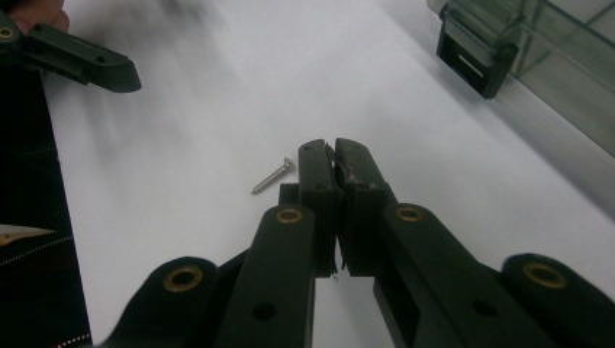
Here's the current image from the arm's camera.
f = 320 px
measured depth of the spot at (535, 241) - 10 centimeters
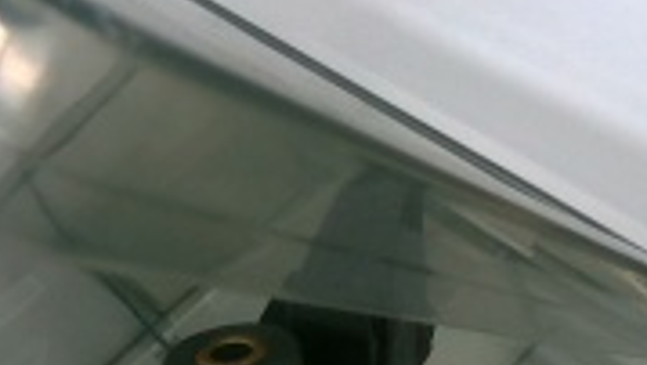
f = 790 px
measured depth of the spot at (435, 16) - 29 centimeters
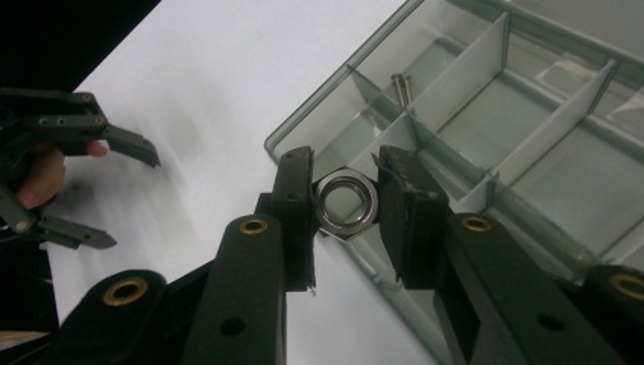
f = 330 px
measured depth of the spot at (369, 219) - 10 centimeters
